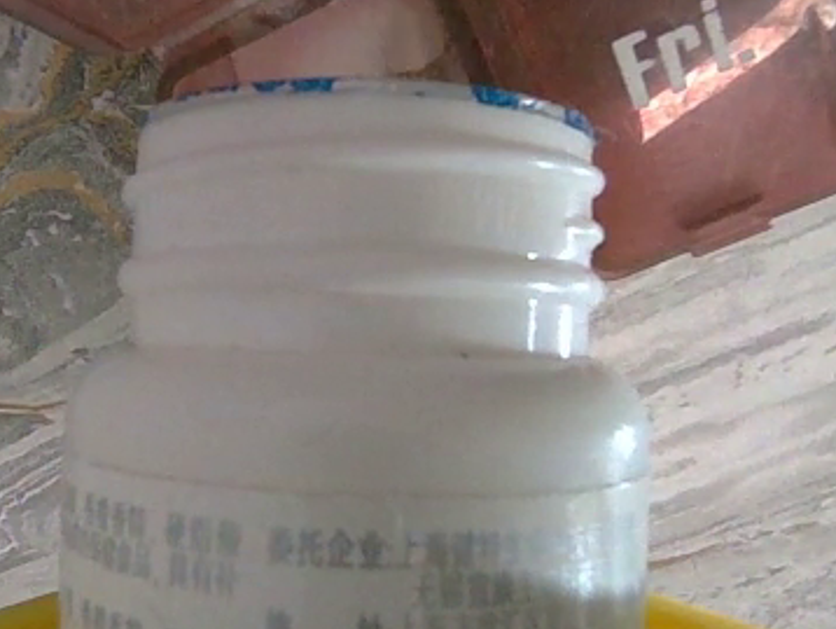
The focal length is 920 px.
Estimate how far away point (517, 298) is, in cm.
5.9
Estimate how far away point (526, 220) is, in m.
0.060
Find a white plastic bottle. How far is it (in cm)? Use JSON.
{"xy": [351, 602], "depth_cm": 5.2}
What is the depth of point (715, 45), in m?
0.076
